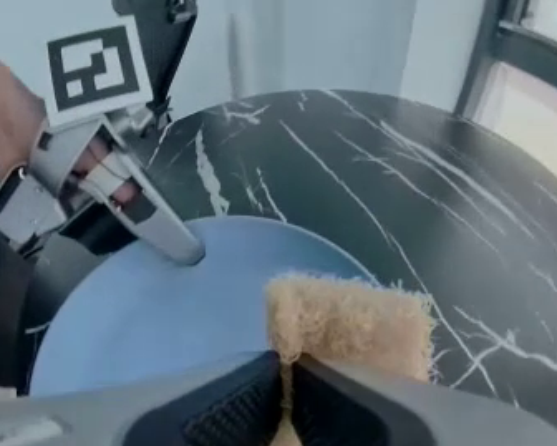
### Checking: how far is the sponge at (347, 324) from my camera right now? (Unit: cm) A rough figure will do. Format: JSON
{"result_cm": 10}

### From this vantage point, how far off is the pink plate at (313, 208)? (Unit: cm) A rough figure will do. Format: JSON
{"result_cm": null}

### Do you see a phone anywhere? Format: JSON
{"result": false}

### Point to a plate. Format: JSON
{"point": [164, 315]}

